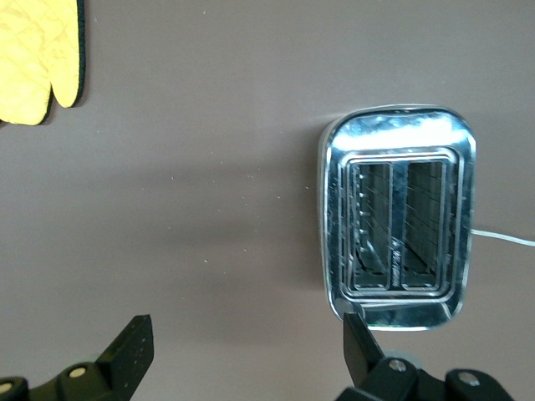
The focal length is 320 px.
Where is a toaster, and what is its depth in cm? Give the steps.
Pixel: (397, 226)
Edges: (343, 118), (455, 314)
Size in the image = √((455 - 343)² + (314 - 118)²) = 226 px
Real size ≈ 24.9 cm
Distance from the camera = focal length × real size / size in the image = 320 × 24.9 / 226 = 35.3 cm
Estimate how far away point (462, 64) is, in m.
0.466
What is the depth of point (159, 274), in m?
0.586
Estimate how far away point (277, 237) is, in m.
0.547
